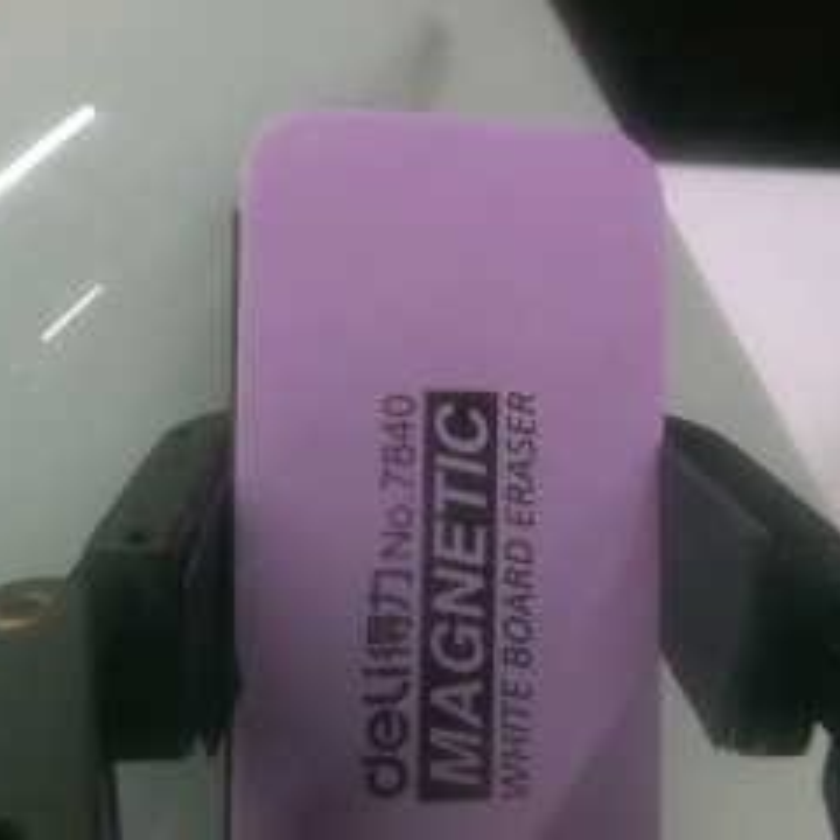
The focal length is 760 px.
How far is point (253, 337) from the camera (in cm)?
8.0
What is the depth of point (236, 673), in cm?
7.8
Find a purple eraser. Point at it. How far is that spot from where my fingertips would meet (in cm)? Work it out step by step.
Where the fingertips would meet: pixel (425, 471), depth ≈ 11.4 cm
Purple eraser: pixel (449, 288), depth ≈ 8.1 cm
Ahead = object depth − fingertip depth = 8.1 − 11.4 = -3.3 cm
Right of the fingertips ≈ 0.0 cm
Down from the fingertips ≈ -2.2 cm
Total distance = √(ahead² + right² + down²) = √((-3.3)² + 0.0² + (-2.2)²) = 4.0 cm
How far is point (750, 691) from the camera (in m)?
0.07
